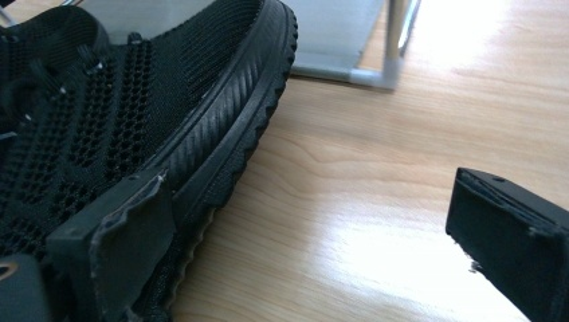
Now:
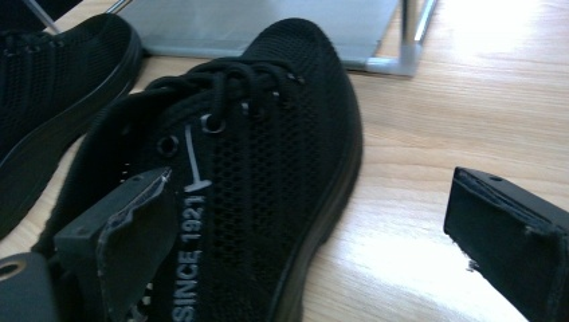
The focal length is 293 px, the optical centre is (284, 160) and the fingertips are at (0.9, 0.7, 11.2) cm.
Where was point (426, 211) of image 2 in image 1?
[409, 228]
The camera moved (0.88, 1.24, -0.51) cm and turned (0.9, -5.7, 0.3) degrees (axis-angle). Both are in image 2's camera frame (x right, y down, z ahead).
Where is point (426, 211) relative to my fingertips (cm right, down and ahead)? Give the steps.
Same point in image 1: (409, 228)
Lens distortion: small
With the camera's turn undone = (409, 228) rotated by (-0.9, 5.7, -0.3) degrees = (446, 236)
Parallax in y = 236 - 211 = 25 px
Pixels from centre = 236 - 160 = 76 px
Depth = (focal length * move down - pixels from centre * move ahead) / parallax = (293 * 1.24 - 76 * (-0.51)) / 25 = (363.32 - (-38.76)) / 25 = 402.08 / 25 = 16.1 cm
Right of the camera = (x - centre x) * depth / focal length = (426 - 284) * 16.1 / 293 = 7.8 cm
Down from the camera = (y - centre y) * depth / focal length = (211 - 160) * 16.1 / 293 = 2.8 cm
Offset = (right, down, depth) - fingertips = (7.8, 2.8, 16.1) - (0.9, 0.7, 11.2) = (6.9, 2.1, 4.9) cm
Is that point where the fingertips would close? no
